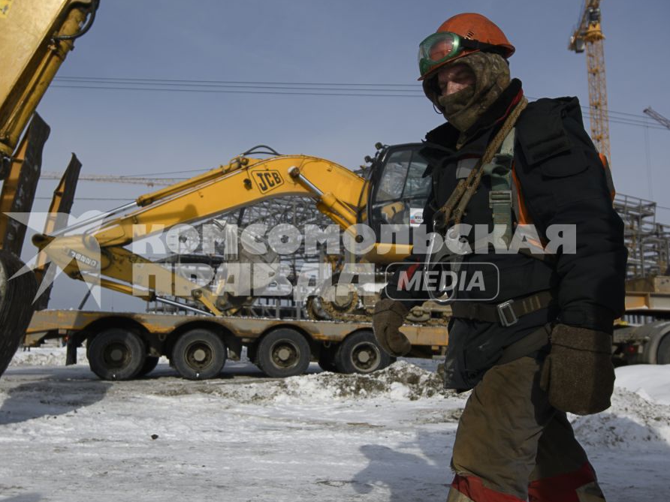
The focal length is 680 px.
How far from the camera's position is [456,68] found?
240 cm

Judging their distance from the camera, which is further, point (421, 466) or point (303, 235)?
point (303, 235)

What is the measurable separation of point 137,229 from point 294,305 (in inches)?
141

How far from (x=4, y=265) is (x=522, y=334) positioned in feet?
14.7

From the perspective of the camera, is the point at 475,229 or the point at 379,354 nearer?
the point at 475,229

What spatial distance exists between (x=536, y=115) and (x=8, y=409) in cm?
655

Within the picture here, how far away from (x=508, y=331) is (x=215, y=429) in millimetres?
4706

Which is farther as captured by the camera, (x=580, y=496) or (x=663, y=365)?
(x=663, y=365)

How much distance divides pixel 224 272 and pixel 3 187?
7.30 metres

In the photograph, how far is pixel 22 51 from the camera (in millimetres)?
5604

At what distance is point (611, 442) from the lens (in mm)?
5824

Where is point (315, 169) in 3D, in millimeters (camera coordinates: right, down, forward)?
(-371, -1439, 12122)

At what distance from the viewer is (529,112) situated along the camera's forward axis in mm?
2209

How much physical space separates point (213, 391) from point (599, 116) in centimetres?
4485

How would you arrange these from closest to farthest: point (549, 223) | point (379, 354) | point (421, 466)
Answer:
point (549, 223) → point (421, 466) → point (379, 354)

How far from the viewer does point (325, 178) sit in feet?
39.8

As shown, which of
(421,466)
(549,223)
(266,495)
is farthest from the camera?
(421,466)

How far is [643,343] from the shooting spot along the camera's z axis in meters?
10.9

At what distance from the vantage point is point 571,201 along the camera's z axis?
206 cm

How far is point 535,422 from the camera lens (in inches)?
78.9

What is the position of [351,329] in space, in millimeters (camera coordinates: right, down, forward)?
(272, 1399, 12109)

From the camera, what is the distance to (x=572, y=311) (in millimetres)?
1951

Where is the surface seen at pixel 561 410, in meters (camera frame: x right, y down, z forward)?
(0.65, 0.47, 2.02)
